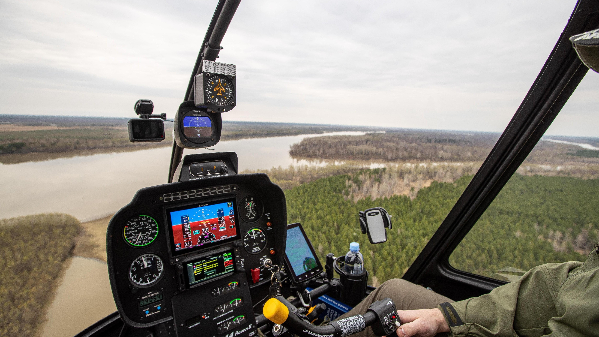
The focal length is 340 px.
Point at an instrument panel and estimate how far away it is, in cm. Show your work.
Location: (196, 254)
Edge pixels: (115, 297), (284, 206)
Size in pixels = sqrt((284 - 115)^2 + (297 - 206)^2) = 192 px
True size: about 42.8 cm
Depth = focal length * true size / size in pixels = 340 * 42.8 / 192 = 75.8 cm
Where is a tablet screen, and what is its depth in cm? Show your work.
Location: (300, 255)
Edge pixels: (292, 224), (307, 279)
Size in pixels = sqrt((307 - 292)^2 + (279 - 224)^2) = 57 px
True size: about 16.1 cm
Depth = focal length * true size / size in pixels = 340 * 16.1 / 57 = 96.0 cm
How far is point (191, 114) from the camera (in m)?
0.719
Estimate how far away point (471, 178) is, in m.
0.935
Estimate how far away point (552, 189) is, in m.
0.838
